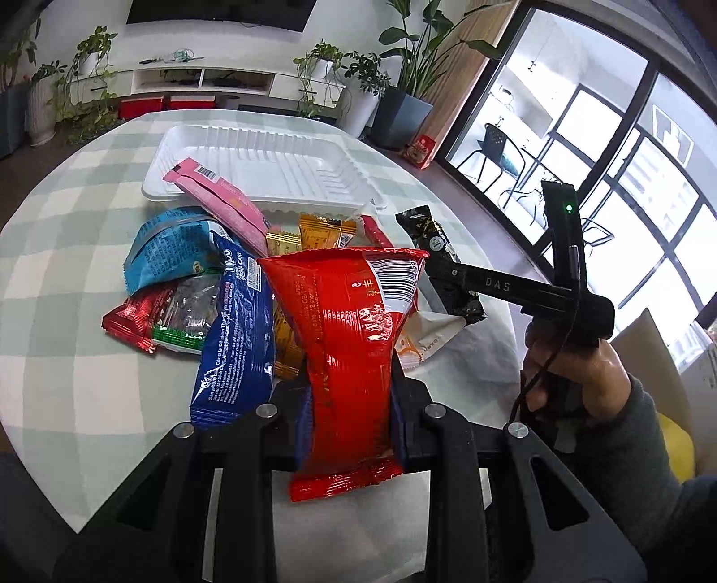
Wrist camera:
Tell me the distance between the camera and pixel column 442, row 295. [cm]
around 24cm

between pixel column 244, row 384 and pixel column 452, row 411 which is further from camera
pixel column 244, row 384

is pixel column 451, row 196 closer than 400cm to the camera
(Y/N)
Y

I'm checking: pixel column 191, row 340 further than 20cm from the camera? (Y/N)
N

Please verify whether the lens is less than 100cm from pixel column 537, row 132. (Y/N)
N

Taking 40cm as the threshold, is pixel column 424, row 242 beyond it from the camera? (Y/N)
N

Could you work out the distance between pixel column 244, row 384 and pixel column 452, row 411? [cm]
around 11cm

Let me check the distance from pixel column 442, row 295 to pixel column 537, row 132. [cm]
around 393cm

